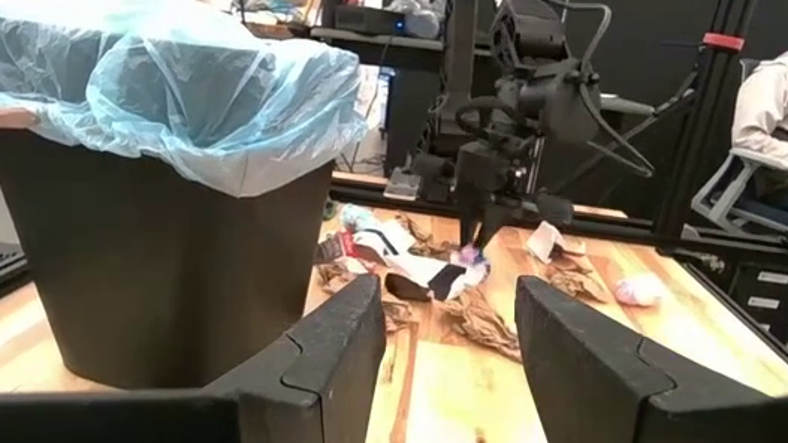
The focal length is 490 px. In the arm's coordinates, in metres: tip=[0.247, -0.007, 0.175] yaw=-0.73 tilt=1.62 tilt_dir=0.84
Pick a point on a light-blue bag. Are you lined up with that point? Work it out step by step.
Light-blue bag: pixel (139, 69)
Spot straight below the gripper: below the image
Error right in the image ≈ -0.142 m
Error up in the image ≈ 0.137 m
Image right, in the arm's axes = (cos(yaw), sin(yaw)) = (cos(-0.73), sin(-0.73)) = (0.745, -0.667)
Image up, in the arm's axes = (-sin(yaw), cos(yaw)) = (0.667, 0.745)
Move = error right × image right + error up × image up = -0.142 × (0.745, -0.667) + 0.137 × (0.667, 0.745) = (-0.014, 0.197) m
Goal = tip + move = (0.247, -0.007) + (-0.014, 0.197) = (0.233, 0.190) m
Distance to move = √((-0.014)² + 0.197²) = 0.197 m
Lined up (within 0.02 m)? 0.197 ≥ 0.02, so no
